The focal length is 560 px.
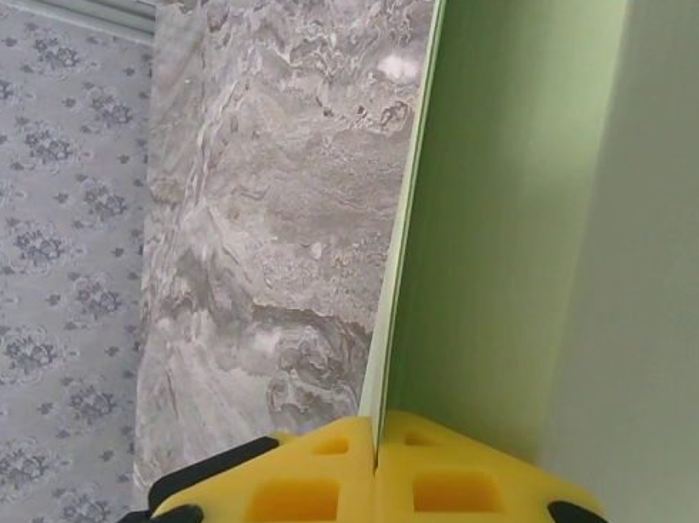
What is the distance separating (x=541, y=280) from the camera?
0.289 ft

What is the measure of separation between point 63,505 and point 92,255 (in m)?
0.271

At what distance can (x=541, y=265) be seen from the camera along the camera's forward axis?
8.8 cm

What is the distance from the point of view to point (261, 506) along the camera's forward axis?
7.2cm

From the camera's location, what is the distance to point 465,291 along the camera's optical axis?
0.319 feet

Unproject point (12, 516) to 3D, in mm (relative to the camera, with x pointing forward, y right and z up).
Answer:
(591, -345, -261)

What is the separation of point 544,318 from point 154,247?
556mm

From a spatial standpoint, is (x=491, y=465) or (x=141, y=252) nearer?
(x=491, y=465)

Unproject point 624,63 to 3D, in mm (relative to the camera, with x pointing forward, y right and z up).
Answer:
(79, 41, 29)

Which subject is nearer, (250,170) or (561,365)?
(561,365)

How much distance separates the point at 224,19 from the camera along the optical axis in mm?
476

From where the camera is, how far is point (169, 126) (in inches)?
23.01

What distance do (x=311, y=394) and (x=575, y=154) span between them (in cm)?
26.6

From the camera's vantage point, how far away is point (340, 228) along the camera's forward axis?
0.313m

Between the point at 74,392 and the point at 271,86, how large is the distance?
438mm

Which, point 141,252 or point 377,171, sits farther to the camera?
point 141,252

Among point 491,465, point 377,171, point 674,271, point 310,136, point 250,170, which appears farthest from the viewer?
point 250,170

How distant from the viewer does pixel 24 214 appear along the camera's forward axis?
620 mm

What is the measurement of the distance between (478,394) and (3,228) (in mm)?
649

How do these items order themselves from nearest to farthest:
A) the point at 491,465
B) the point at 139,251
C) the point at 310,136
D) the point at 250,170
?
the point at 491,465 < the point at 310,136 < the point at 250,170 < the point at 139,251

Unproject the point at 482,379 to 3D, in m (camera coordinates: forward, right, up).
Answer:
(0.095, 0.023, -0.020)

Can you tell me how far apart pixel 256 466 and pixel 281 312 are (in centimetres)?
28.7

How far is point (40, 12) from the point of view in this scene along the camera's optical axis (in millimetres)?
646
